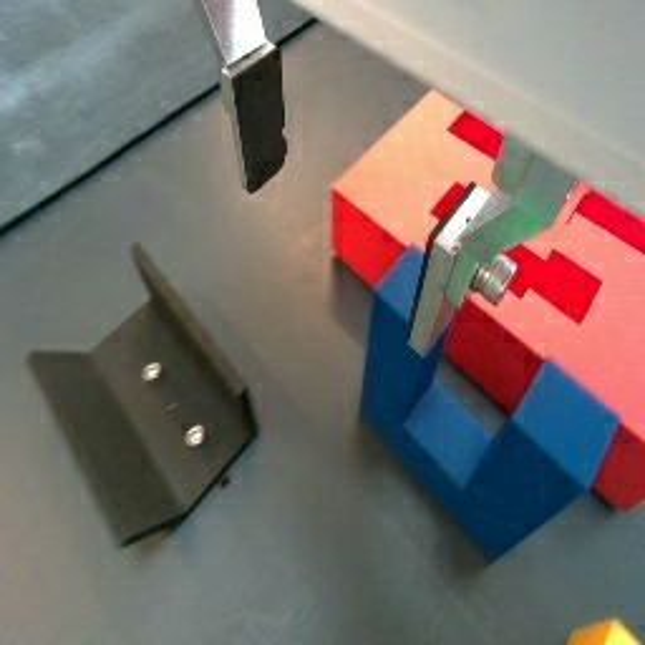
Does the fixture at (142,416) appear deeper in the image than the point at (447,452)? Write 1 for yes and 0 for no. 1
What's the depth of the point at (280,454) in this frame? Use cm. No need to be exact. Around 25cm
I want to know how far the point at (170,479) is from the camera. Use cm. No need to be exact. Around 24cm
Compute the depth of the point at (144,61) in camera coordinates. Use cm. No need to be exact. Around 40cm
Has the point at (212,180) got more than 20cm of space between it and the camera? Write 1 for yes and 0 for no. 1
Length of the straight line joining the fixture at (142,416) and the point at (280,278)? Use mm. Around 127mm
